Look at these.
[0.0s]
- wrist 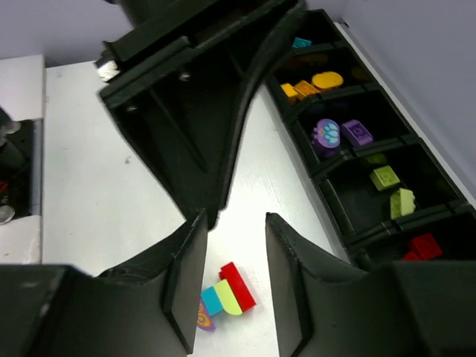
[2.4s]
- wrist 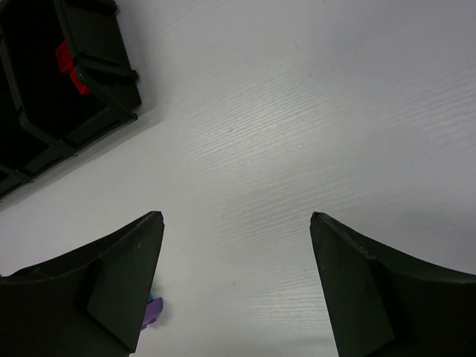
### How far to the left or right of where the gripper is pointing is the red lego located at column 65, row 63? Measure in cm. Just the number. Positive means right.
-21.9

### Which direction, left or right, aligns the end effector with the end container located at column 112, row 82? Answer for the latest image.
left

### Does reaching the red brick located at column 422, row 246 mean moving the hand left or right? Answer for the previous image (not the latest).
right

